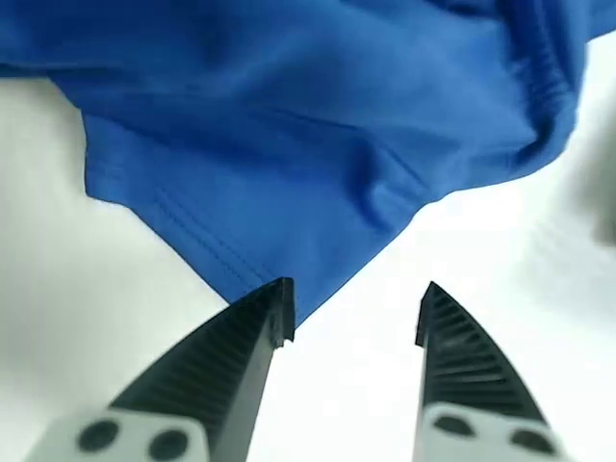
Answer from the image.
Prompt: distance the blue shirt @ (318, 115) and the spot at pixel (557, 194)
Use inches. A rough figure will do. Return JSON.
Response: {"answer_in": 4}

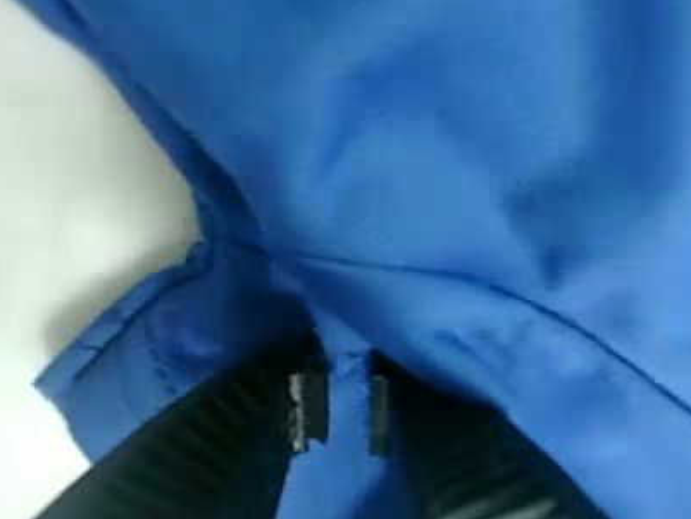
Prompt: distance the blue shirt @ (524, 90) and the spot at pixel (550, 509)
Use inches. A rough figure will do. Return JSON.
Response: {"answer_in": 2}

